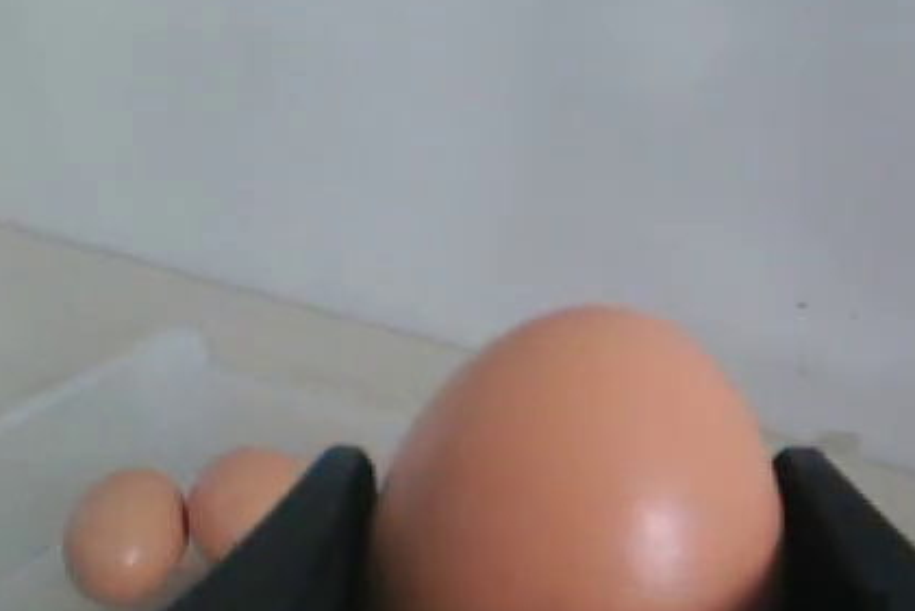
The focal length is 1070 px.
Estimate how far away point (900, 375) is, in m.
0.423
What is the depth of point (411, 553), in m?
0.103
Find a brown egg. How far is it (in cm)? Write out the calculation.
Location: (577, 525)
Edge pixels: (371, 550), (775, 565)
Apparent span = sqrt((775 - 371)^2 + (565 - 550)^2) = 404 px
Physical span ≈ 3.9 cm
Depth = focal length * physical span / apparent span = 1070 * 3.9 / 404 = 10.3 cm
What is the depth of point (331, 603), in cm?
9.7
